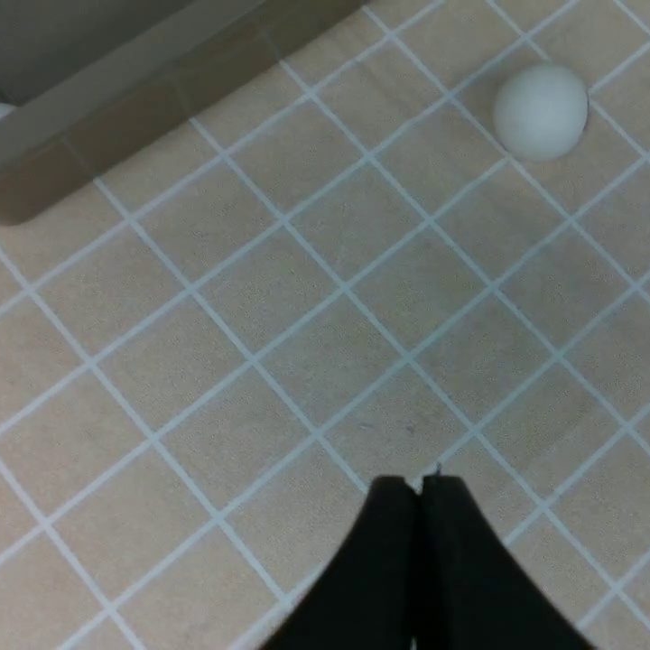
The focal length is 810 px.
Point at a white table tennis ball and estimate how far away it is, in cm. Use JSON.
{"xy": [543, 100], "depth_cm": 32.9}
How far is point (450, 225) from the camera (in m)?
0.349
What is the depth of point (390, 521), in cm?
9.9
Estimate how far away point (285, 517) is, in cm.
30.6
